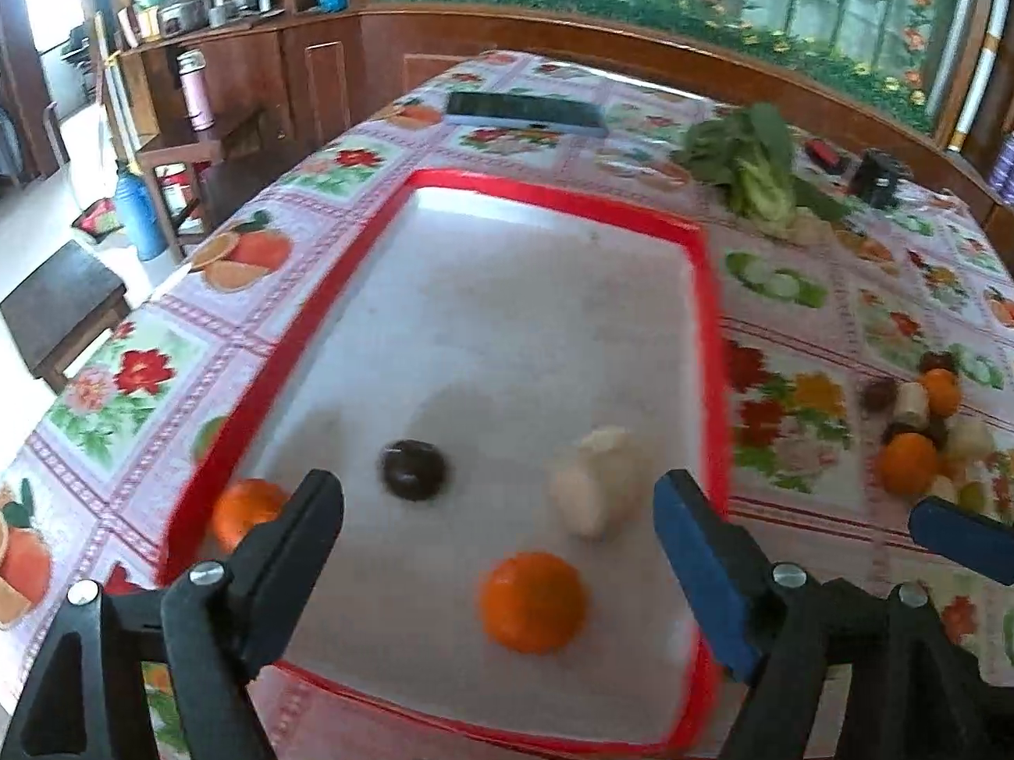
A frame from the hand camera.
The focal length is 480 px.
Prompt: Turn the picture a quarter turn counterclockwise: would the pale chunk be above or below the dark fruit near (414, 470)?
Response: Above.

Prompt: If the pale chunk slides left in the image, does the sideways gap between it and the dark fruit near (414, 470) get smaller?
Response: Yes.

Prompt: Want the red-rimmed tray near (348, 270) closer to the image centre? Push it from which side, left or right?
Response: Left.

